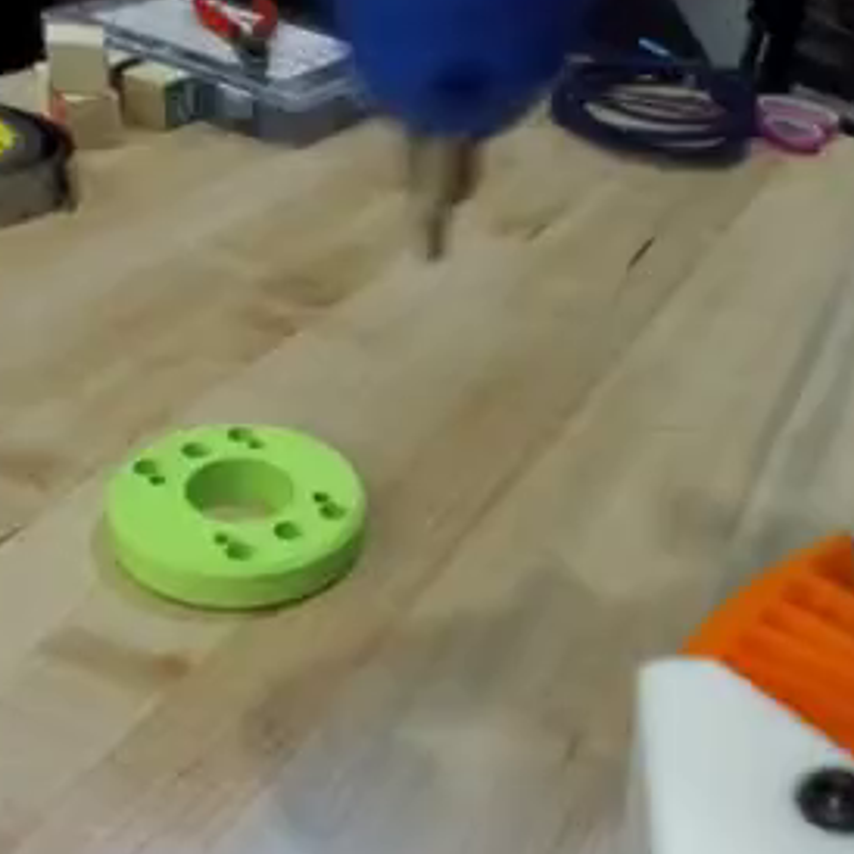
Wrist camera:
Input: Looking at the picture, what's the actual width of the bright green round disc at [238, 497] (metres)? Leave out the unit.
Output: 0.084
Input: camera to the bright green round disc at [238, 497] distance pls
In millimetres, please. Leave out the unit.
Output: 422
